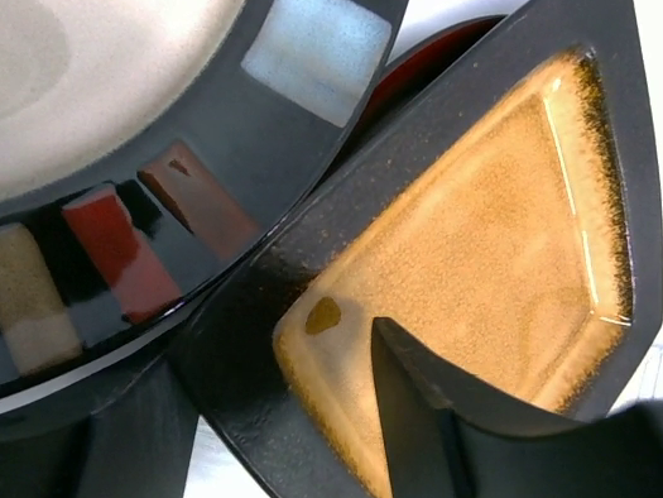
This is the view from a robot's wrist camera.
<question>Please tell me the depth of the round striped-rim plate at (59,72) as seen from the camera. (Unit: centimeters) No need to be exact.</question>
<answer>10</answer>
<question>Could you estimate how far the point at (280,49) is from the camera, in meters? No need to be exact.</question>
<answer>0.11</answer>
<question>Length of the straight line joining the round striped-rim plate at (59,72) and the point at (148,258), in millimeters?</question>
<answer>40</answer>
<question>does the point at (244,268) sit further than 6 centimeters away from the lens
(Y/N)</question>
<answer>Y</answer>
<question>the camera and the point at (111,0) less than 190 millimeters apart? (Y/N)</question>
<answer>Y</answer>
